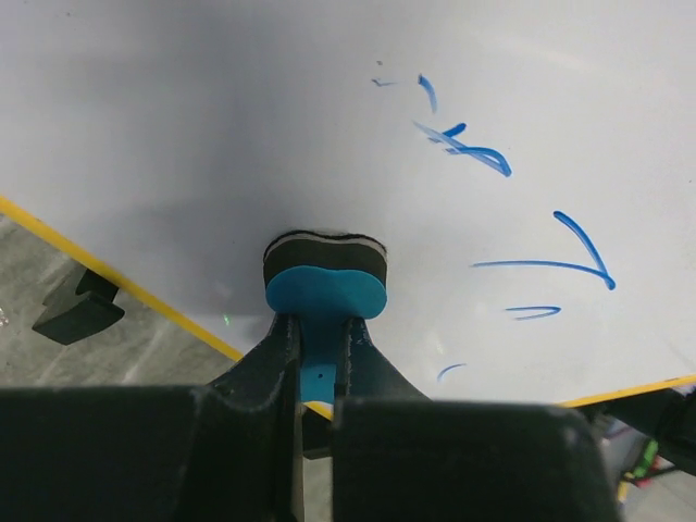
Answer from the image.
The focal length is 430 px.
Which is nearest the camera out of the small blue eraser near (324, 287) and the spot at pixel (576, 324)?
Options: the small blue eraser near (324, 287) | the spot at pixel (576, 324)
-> the small blue eraser near (324, 287)
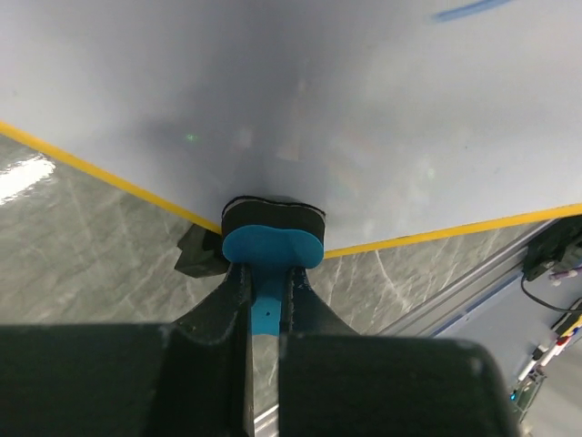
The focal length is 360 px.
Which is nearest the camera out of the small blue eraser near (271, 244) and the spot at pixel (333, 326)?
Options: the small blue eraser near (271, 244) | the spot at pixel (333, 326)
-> the spot at pixel (333, 326)
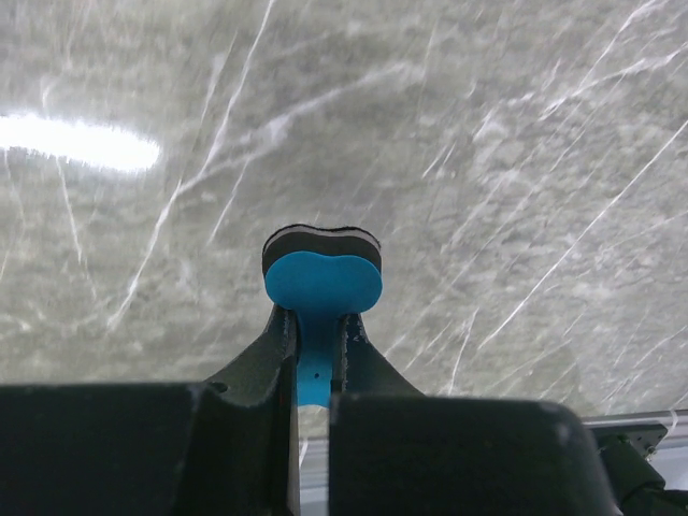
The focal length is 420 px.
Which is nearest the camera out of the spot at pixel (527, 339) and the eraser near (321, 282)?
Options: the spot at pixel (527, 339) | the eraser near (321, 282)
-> the eraser near (321, 282)
